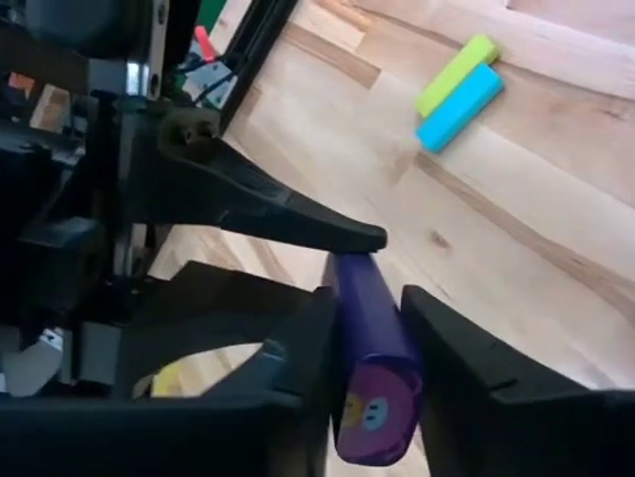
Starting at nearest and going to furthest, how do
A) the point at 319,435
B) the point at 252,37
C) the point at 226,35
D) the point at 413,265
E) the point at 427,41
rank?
the point at 319,435 → the point at 413,265 → the point at 427,41 → the point at 252,37 → the point at 226,35

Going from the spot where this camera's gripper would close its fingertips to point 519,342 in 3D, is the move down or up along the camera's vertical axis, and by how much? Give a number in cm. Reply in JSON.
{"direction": "down", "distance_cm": 5.2}

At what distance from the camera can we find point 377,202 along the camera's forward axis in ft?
1.285

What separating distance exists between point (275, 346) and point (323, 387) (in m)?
0.011

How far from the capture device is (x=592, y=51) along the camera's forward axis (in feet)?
0.941

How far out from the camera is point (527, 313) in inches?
11.16

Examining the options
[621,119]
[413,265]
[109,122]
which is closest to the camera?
[109,122]

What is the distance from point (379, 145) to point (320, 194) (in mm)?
80

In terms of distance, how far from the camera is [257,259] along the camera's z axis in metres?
0.494

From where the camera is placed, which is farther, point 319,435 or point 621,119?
point 621,119

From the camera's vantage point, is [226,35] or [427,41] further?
[226,35]

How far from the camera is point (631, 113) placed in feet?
0.863

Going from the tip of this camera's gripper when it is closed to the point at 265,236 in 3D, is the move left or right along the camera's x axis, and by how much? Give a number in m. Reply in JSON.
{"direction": "left", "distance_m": 0.031}

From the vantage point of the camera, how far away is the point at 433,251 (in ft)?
1.123

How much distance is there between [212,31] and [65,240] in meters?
0.678

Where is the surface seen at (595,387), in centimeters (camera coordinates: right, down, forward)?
(16.6, 8.9, 24.8)

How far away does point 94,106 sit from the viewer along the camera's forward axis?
117 millimetres

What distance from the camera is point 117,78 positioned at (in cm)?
12.0

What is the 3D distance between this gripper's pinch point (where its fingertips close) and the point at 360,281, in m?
0.008

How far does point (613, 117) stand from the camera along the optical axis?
27.0 cm

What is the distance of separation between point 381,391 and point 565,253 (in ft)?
0.807

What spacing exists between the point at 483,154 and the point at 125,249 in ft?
0.910

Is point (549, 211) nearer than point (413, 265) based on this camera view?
Yes

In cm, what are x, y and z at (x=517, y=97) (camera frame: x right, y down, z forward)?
(15.2, -10.7, 31.8)

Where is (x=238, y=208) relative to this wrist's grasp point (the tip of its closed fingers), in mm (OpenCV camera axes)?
(-38, -26, 18)

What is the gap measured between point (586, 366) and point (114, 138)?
278 millimetres

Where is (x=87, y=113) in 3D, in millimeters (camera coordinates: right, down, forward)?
(-62, -34, 118)
